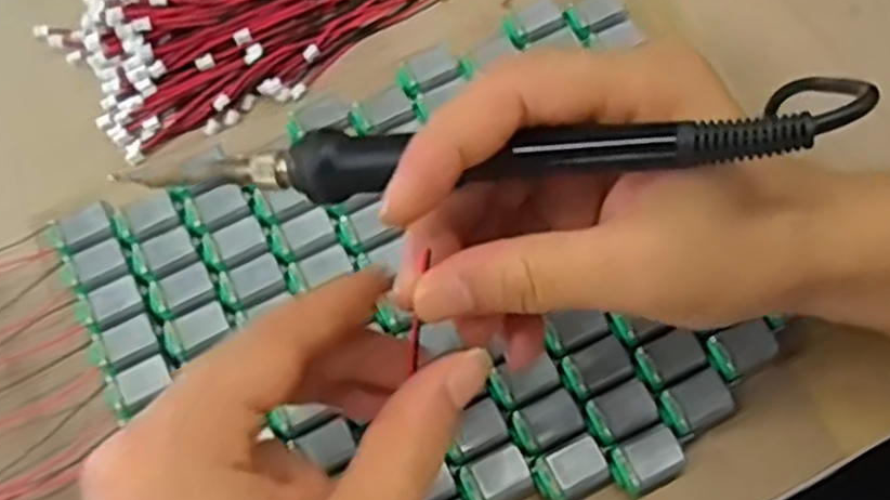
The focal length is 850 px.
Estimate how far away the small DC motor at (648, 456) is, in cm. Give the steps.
Edge pixels: (614, 479), (681, 443)
Actual span ≈ 2.9 cm
Span in pixels = √((681 - 614)² + (479 - 443)²) = 76 px
Distance from the camera = focal length × actual span / span in pixels = 850 × 2.9 / 76 = 32.4 cm
